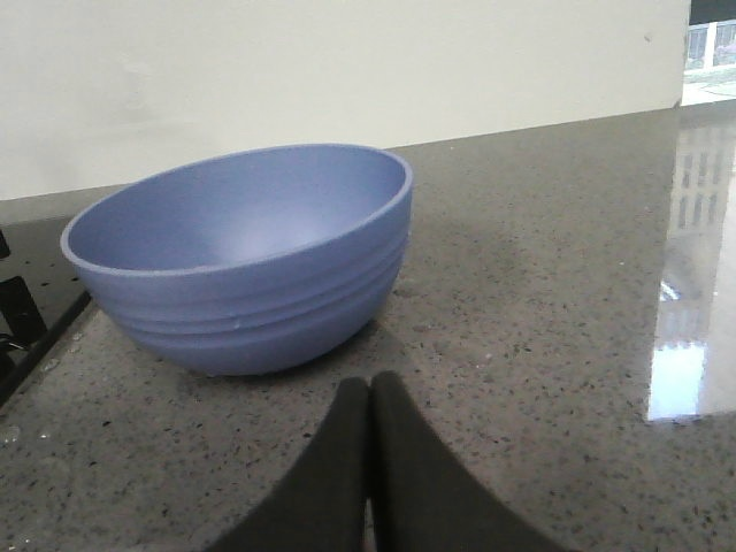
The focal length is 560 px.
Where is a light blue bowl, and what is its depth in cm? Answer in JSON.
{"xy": [271, 242], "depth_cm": 32.0}
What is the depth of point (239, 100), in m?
0.548
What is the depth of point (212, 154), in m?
0.570
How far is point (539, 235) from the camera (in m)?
0.339
